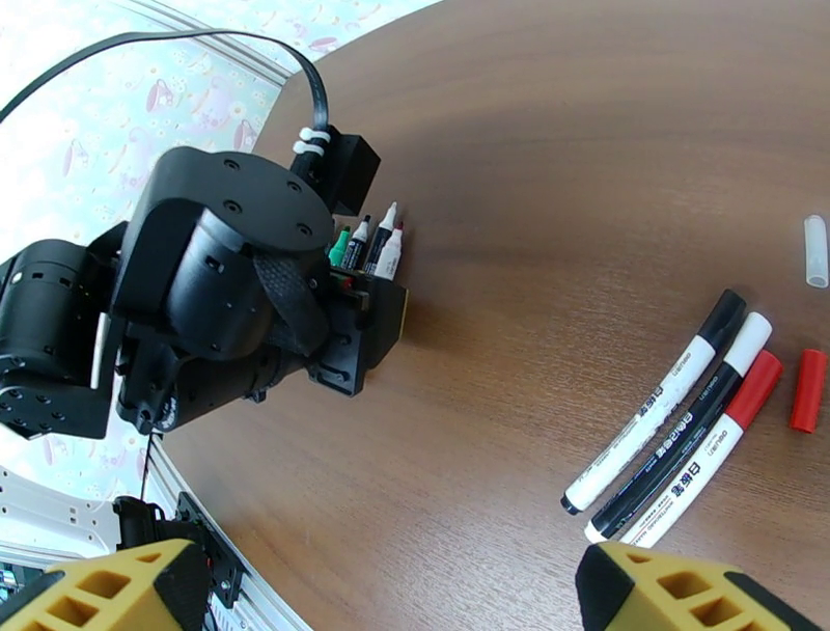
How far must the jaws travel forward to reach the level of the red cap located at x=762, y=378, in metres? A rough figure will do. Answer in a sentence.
The gripper's remaining advance to be level with the red cap located at x=762, y=378 is 0.07 m.
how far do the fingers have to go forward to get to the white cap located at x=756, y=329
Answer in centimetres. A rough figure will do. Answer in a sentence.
The forward offset of the white cap located at x=756, y=329 from the gripper's fingertips along the gripper's axis is 9 cm.
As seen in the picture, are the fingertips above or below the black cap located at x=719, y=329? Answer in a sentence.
In the picture, the fingertips are below the black cap located at x=719, y=329.
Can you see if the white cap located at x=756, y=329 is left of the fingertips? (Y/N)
N
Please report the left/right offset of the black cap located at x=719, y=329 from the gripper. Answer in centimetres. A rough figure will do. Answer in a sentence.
Measured sideways from the fingers, the position of the black cap located at x=719, y=329 is 15 cm to the right.
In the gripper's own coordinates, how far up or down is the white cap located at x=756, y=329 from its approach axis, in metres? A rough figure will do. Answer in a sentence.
The gripper's vertical error to the white cap located at x=756, y=329, expressed in its own frame, is 0.02 m up.
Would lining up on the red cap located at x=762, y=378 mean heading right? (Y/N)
Y
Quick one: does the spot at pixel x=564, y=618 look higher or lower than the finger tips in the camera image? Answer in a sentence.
The spot at pixel x=564, y=618 is lower in the camera image.
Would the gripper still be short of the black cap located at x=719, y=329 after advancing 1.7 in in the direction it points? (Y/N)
Y
